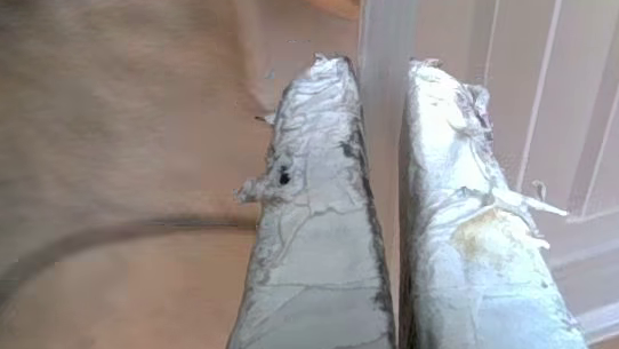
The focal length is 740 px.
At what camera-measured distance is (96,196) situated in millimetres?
480

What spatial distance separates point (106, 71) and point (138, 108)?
0.036 m

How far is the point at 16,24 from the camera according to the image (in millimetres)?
346

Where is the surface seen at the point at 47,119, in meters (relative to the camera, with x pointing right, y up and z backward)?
(-0.144, 0.031, -0.407)

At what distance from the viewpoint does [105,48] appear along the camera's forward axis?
1.210ft

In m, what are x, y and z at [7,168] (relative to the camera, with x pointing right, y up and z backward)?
(-0.178, 0.004, -0.437)

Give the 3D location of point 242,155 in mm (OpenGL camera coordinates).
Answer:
(-42, 13, -468)

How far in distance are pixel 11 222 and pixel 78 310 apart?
148 mm

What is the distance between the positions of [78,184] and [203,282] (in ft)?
0.581

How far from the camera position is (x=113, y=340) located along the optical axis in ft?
2.211

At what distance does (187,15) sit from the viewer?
36.1 centimetres

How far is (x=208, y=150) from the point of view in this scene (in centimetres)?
45.7

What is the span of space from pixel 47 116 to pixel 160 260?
0.625 feet

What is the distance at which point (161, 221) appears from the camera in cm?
51.9

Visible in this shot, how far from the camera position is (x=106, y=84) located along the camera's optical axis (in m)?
0.392

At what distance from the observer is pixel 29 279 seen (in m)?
0.556
